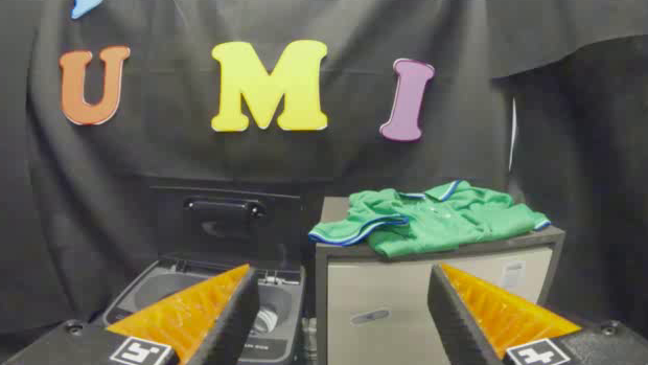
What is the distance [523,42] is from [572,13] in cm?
24.8

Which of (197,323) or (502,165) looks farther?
(502,165)

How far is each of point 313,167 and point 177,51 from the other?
620mm

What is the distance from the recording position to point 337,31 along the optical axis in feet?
3.118

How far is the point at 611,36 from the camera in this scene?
0.423m

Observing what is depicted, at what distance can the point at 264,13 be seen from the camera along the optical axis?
0.919m

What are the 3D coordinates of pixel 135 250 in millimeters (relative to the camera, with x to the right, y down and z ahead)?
(-688, 306, 1068)

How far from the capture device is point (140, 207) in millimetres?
1042

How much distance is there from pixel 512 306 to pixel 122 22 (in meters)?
1.285

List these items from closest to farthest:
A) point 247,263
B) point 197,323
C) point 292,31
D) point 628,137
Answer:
point 197,323 → point 628,137 → point 247,263 → point 292,31

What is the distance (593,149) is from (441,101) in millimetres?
540

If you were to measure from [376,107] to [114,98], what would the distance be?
0.889m

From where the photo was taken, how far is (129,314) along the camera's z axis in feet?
1.702

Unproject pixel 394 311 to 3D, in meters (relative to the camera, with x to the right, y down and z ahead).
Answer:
(0.103, 0.233, 0.481)

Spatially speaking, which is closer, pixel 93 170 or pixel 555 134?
pixel 555 134

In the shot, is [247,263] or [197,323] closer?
[197,323]

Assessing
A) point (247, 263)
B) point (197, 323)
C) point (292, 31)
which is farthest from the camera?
point (292, 31)

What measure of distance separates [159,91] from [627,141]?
4.259 feet

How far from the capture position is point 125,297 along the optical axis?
57.3 centimetres

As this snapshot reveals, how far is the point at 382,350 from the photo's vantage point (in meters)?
0.513

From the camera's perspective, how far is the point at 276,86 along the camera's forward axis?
973mm

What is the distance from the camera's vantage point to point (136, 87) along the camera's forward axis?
0.952 meters

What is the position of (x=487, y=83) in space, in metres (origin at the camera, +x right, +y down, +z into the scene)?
(0.551, -0.372, 0.992)
